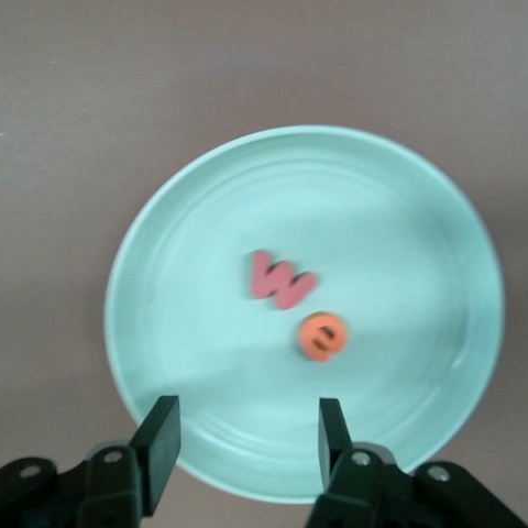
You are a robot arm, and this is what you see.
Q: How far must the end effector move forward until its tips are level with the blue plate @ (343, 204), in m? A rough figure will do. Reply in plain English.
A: The blue plate is 0.06 metres ahead.
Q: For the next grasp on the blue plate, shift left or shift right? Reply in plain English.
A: right
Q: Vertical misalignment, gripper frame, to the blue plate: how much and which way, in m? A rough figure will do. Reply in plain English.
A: Roughly 0.08 metres up.
